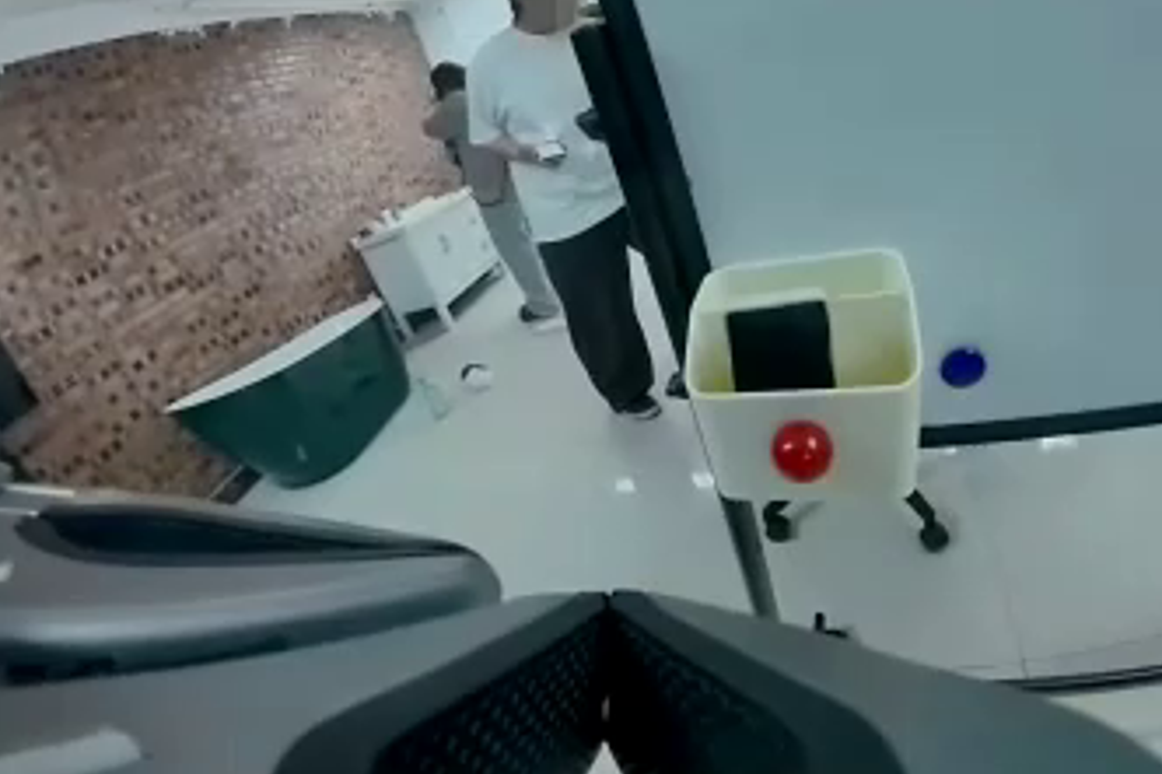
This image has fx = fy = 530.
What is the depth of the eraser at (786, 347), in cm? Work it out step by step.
Physical size ≈ 5.5 cm
Opposite edges: (733, 355), (830, 341)
Apparent size = √((830 - 733)² + (355 - 341)²) = 98 px
Distance from the camera = focal length · physical size / apparent size = 530 · 5.5 / 98 = 29.7 cm
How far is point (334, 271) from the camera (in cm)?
320.3
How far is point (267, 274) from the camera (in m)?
2.775
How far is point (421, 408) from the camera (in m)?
2.519
